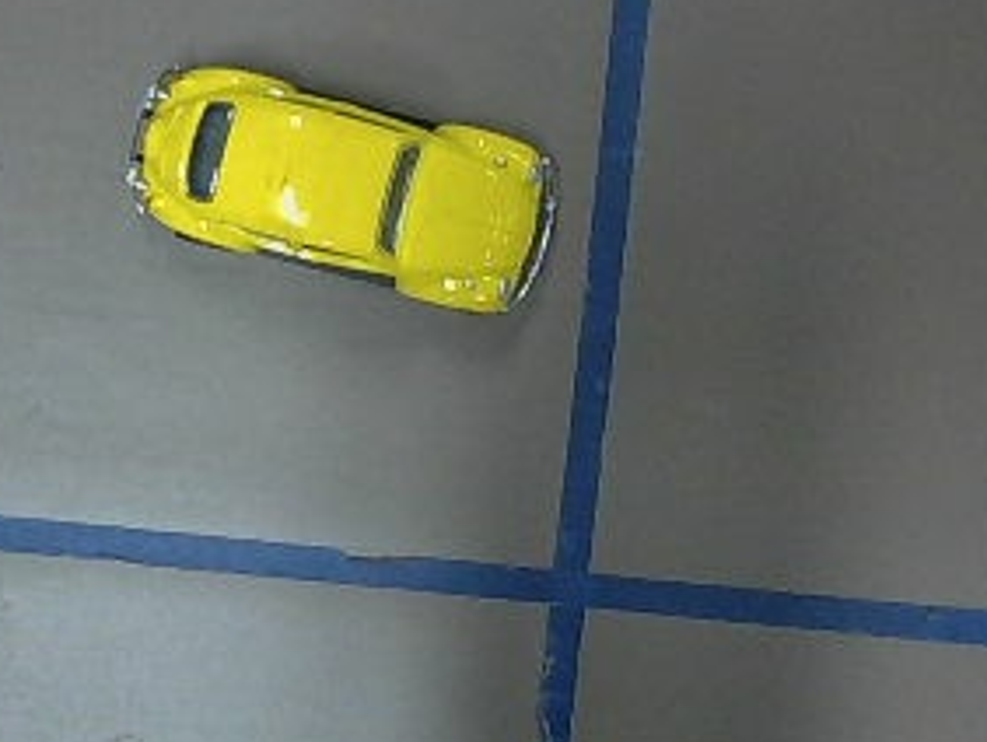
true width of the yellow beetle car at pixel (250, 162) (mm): 44
